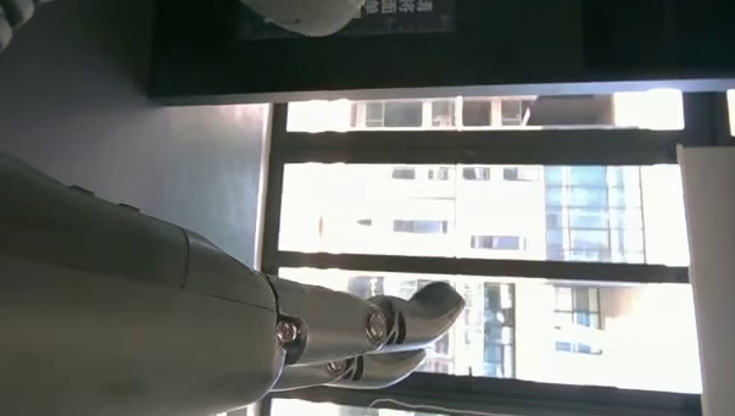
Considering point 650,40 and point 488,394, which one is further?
point 488,394

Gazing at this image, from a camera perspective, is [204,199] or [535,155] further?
[535,155]

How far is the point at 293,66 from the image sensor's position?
0.451 meters

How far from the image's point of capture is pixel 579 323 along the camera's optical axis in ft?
6.630

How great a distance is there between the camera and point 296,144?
2360 mm

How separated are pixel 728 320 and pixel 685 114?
71.7 cm

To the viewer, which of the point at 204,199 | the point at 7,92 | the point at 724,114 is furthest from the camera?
the point at 724,114

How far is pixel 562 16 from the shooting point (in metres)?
0.401

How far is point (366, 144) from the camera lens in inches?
89.46

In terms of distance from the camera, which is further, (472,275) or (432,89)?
(472,275)

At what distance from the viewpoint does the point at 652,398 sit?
1.833 metres

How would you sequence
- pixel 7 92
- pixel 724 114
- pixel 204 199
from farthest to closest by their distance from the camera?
1. pixel 724 114
2. pixel 204 199
3. pixel 7 92

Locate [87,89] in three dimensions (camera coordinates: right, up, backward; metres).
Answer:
(-0.222, 0.094, -0.397)

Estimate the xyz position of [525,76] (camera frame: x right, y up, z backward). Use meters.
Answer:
(0.123, 0.103, -0.409)

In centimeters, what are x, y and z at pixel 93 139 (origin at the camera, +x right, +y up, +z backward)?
(-22.3, 5.5, -40.9)

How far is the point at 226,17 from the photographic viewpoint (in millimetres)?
461

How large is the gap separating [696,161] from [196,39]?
5.549ft

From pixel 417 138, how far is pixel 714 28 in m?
1.841

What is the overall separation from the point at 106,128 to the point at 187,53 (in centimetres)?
10.4

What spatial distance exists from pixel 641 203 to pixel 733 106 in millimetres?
439

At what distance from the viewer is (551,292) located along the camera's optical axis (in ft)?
6.788

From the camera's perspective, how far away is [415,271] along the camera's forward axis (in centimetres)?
224.5

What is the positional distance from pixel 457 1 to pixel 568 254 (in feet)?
6.005
